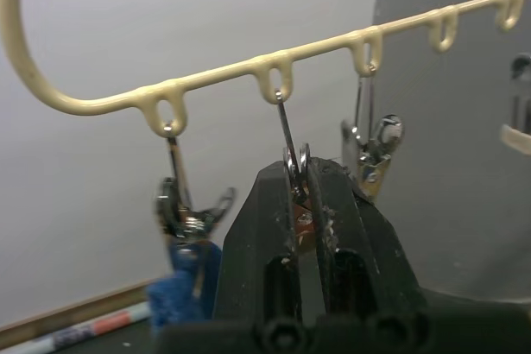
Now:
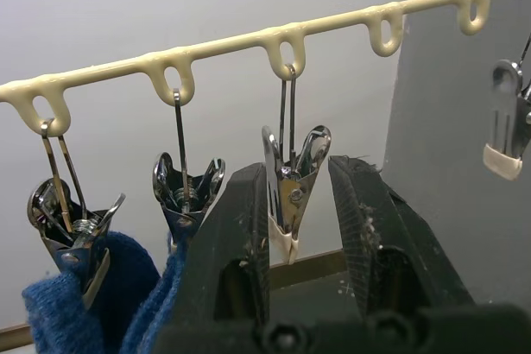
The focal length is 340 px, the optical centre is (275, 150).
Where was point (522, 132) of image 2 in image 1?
moved
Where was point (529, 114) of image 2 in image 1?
moved
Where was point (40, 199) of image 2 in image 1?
moved
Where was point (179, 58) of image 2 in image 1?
moved
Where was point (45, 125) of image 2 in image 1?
moved
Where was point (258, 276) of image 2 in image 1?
on the gripper
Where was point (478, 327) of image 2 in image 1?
on the gripper
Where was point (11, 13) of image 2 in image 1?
out of view
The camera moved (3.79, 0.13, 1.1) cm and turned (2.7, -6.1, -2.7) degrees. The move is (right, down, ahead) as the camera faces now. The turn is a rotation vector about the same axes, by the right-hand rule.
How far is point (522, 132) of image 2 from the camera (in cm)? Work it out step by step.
In image 1: it moved, so can't triangulate
Depth ≈ 18.6 cm
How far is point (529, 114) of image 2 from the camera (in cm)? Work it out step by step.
In image 1: it moved, so can't triangulate
Depth ≈ 18.1 cm
